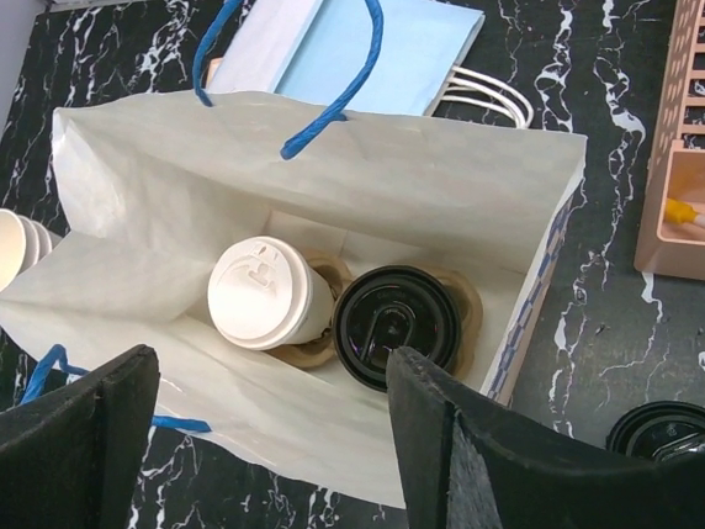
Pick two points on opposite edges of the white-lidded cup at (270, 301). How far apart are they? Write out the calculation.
Physical size ≈ 8.5 cm
Opposite edges: (259, 237), (279, 346)
Size in pixels = √((279 - 259)² + (346 - 237)²) = 111 px
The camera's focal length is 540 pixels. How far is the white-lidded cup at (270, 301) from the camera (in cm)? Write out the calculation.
Depth = focal length · physical size / size in pixels = 540 · 8.5 / 111 = 41.4 cm
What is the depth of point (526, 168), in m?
0.231
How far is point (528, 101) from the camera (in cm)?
48.0
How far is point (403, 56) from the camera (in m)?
0.521
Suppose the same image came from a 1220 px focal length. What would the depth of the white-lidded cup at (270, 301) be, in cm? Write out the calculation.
Depth = focal length · physical size / size in pixels = 1220 · 8.5 / 111 = 93.4 cm
